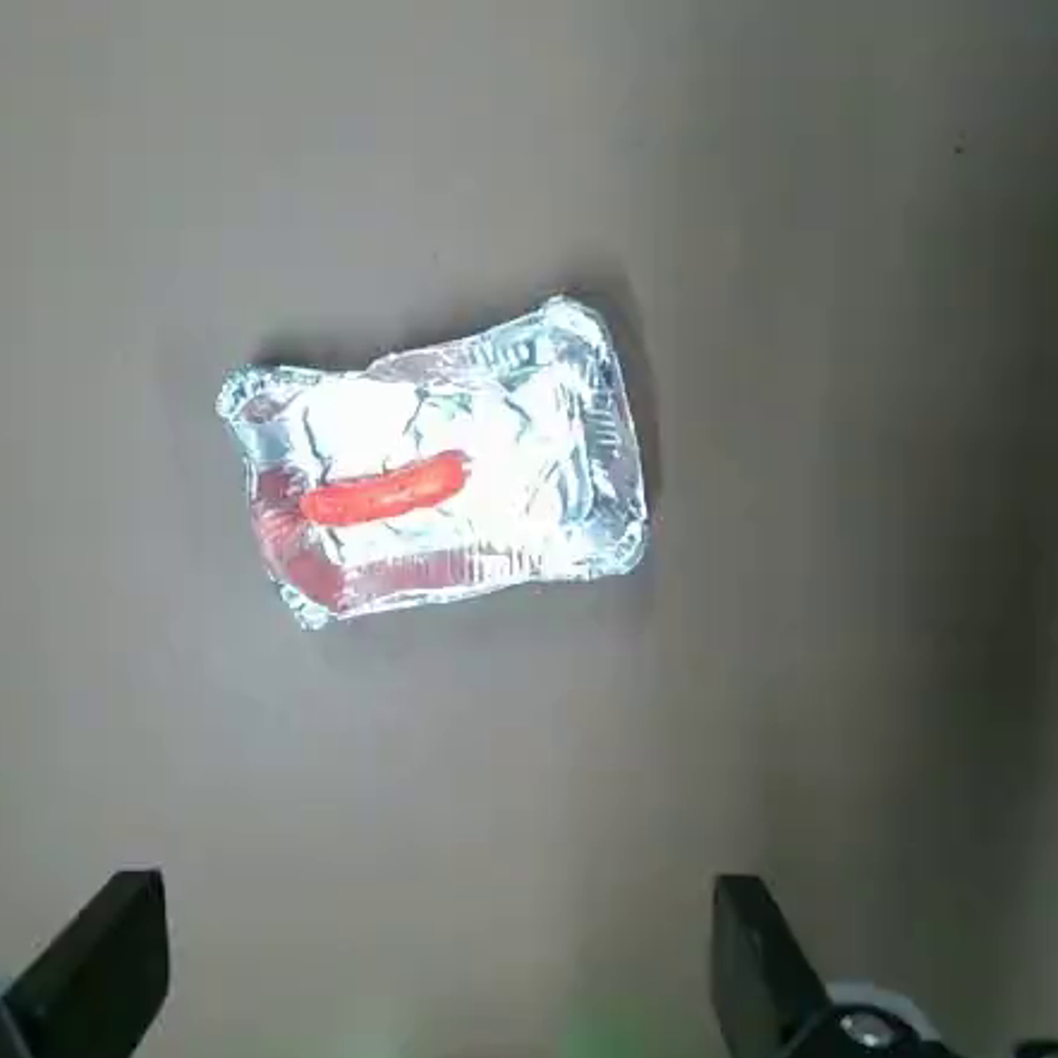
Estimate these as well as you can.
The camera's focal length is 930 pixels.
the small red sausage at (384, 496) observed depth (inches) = 22.2
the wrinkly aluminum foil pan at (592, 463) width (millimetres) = 147
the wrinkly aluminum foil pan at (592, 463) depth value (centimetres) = 55.4
